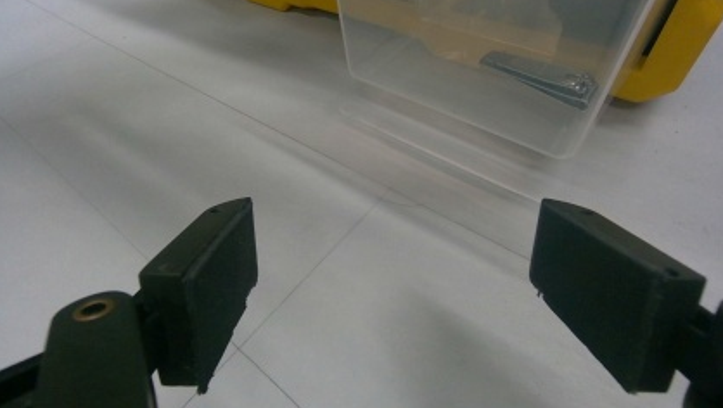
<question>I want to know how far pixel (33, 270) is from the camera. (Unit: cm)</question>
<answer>16.7 centimetres</answer>
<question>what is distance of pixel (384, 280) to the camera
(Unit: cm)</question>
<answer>14.8 centimetres</answer>
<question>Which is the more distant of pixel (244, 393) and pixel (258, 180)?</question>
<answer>Pixel (258, 180)</answer>
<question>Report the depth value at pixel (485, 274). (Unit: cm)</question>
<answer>14.7 centimetres</answer>
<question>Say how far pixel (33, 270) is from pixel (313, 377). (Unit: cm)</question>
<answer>14.0 centimetres</answer>
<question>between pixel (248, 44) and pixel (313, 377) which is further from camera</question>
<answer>Pixel (248, 44)</answer>
